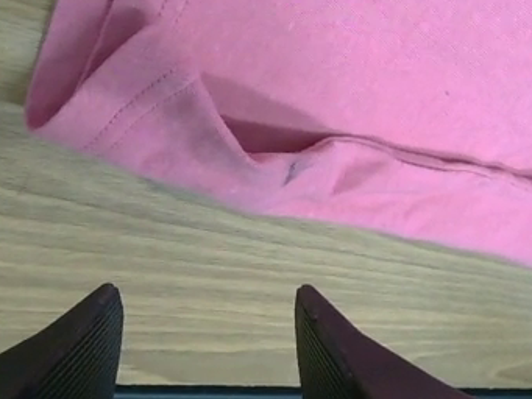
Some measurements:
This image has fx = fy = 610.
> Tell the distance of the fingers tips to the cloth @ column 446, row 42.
0.140 m.
